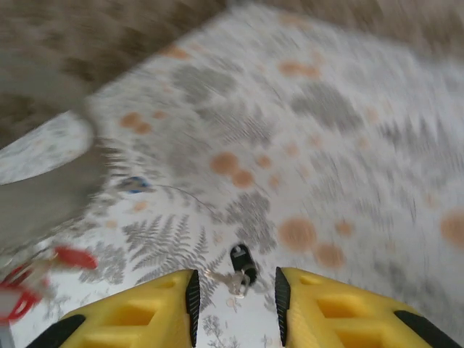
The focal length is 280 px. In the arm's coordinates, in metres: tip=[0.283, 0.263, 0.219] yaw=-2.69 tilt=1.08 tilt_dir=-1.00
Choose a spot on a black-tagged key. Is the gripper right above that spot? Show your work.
Black-tagged key: at (241, 257)
Spot straight below the gripper: (283, 343)
Gap right in the image ≈ -0.038 m
Gap up in the image ≈ 0.086 m
Image right, in the arm's axes = (cos(yaw), sin(yaw)) = (cos(-2.69), sin(-2.69)) = (-0.900, -0.436)
Image up, in the arm's axes = (-sin(yaw), cos(yaw)) = (0.436, -0.900)
Move = gap right * image right + gap up * image up = -0.038 * (-0.900, -0.436) + 0.086 * (0.436, -0.900) = (0.072, -0.061) m
New position = tip + move = (0.283, 0.263) + (0.072, -0.061) = (0.355, 0.202) m
Length of the move = sqrt(0.072^2 + (-0.061)^2) = 0.094 m
Lined up (within 0.02 m)? 0.094 >= 0.02, so no
